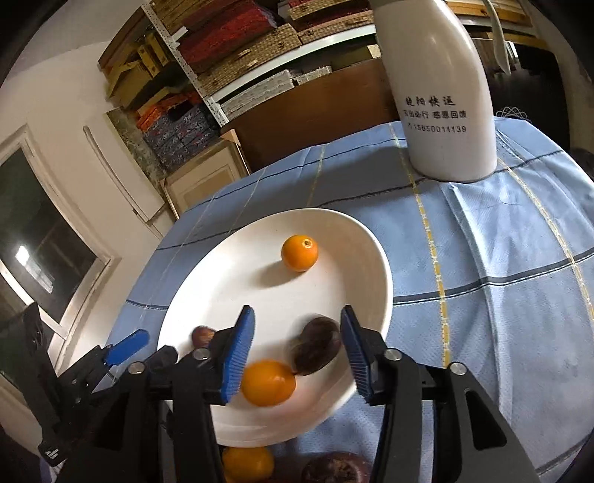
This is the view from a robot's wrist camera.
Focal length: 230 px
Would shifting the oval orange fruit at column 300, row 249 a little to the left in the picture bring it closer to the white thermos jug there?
no
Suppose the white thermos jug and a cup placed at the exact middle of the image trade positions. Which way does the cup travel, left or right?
right
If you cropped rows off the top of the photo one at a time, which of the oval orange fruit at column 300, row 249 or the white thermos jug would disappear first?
the white thermos jug
